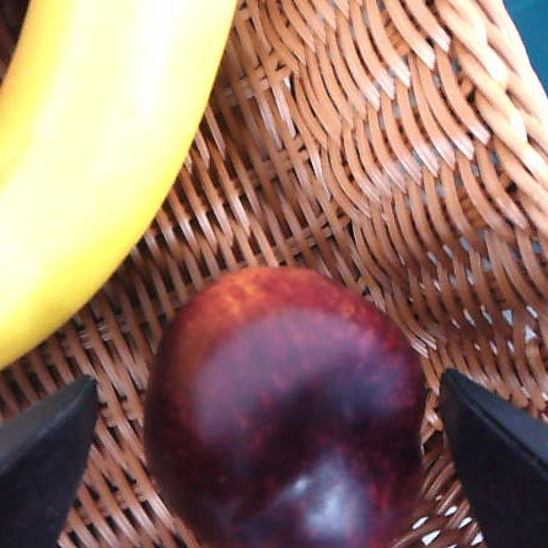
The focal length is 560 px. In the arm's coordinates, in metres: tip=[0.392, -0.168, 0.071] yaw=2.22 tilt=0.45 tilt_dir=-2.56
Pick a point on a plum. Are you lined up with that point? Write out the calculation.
Plum: at (288, 407)
Going straight down, the gripper lands at: (275, 388)
Gap right in the image ≈ 0.001 m
Gap up in the image ≈ 0.000 m
Image right, in the arm's axes = (cos(yaw), sin(yaw)) = (cos(2.22), sin(2.22)) = (-0.605, 0.797)
Image up, in the arm's axes = (-sin(yaw), cos(yaw)) = (-0.797, -0.605)
Move = gap right * image right + gap up * image up = 0.001 * (-0.605, 0.797) + 0.000 * (-0.797, -0.605) = (-0.001, 0.001) m
Goal = tip + move = (0.392, -0.168) + (-0.001, 0.001) = (0.391, -0.167) m
Distance to move = sqrt((-0.001)^2 + 0.001^2) = 0.001 m
Lined up (within 0.02 m)? 0.001 < 0.02, so yes
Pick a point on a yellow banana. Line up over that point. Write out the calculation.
Yellow banana: at (52, 166)
Going straight down, the gripper lands at: (275, 388)
Gap right in the image ≈ -0.045 m
Gap up in the image ≈ 0.047 m
Image right, in the arm's axes = (cos(yaw), sin(yaw)) = (cos(2.22), sin(2.22)) = (-0.605, 0.797)
Image up, in the arm's axes = (-sin(yaw), cos(yaw)) = (-0.797, -0.605)
Move = gap right * image right + gap up * image up = -0.045 * (-0.605, 0.797) + 0.047 * (-0.797, -0.605) = (-0.010, -0.064) m
Goal = tip + move = (0.392, -0.168) + (-0.010, -0.064) = (0.382, -0.232) m
Distance to move = sqrt((-0.010)^2 + (-0.064)^2) = 0.065 m
Lined up before moving (within 0.02 m)? 0.065 >= 0.02, so no
